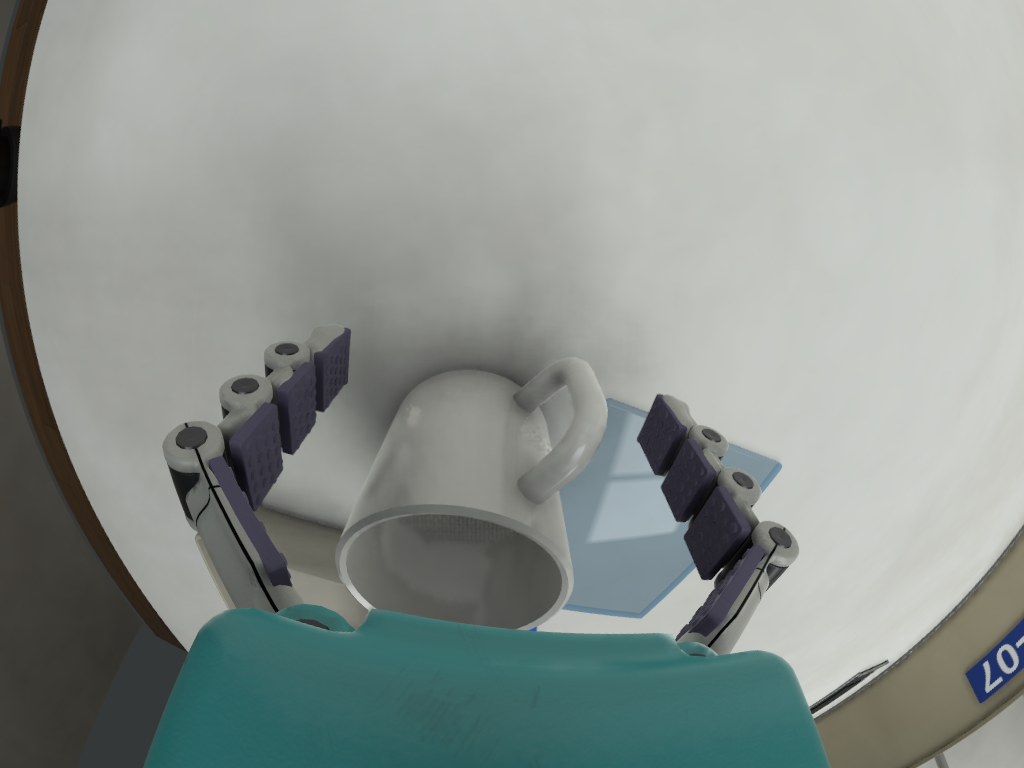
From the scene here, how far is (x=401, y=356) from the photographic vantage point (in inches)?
7.56

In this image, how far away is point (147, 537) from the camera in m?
0.278

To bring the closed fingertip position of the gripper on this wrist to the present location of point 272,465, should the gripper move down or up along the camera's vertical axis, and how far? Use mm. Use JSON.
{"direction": "down", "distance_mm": 20}

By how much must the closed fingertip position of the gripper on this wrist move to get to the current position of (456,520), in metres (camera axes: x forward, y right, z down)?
(0.055, -0.026, 0.070)

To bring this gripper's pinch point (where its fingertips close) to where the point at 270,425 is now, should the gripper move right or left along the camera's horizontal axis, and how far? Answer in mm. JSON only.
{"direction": "left", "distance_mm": 55}

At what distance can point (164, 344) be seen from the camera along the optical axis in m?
0.185

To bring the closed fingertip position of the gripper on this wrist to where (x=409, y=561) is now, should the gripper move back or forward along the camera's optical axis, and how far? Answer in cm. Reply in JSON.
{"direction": "forward", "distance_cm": 2.0}

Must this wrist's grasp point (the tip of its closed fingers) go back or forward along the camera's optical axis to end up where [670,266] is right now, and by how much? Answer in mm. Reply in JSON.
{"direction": "forward", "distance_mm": 22}

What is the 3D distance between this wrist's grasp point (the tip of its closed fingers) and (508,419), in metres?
0.017

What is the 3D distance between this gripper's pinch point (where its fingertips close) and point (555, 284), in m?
0.057

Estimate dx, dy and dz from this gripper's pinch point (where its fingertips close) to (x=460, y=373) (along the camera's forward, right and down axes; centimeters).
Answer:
(3.8, -2.1, -0.6)

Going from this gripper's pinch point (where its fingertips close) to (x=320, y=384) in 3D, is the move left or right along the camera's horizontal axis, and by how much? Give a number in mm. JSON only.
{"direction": "left", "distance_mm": 58}

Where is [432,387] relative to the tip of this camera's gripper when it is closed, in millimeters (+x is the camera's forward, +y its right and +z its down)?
(30, -32, 0)

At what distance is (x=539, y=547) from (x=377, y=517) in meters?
0.082

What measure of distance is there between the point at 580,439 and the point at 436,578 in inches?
4.12

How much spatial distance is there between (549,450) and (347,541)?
3.64 inches

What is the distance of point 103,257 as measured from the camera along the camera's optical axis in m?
0.156

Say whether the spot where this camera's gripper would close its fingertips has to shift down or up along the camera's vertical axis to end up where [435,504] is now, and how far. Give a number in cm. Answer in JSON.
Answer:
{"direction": "down", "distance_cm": 3.2}

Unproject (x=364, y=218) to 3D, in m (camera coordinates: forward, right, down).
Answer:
(0.161, -0.065, -0.072)

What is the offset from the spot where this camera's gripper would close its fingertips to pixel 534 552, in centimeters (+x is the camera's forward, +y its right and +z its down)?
(1.9, 1.3, 7.3)
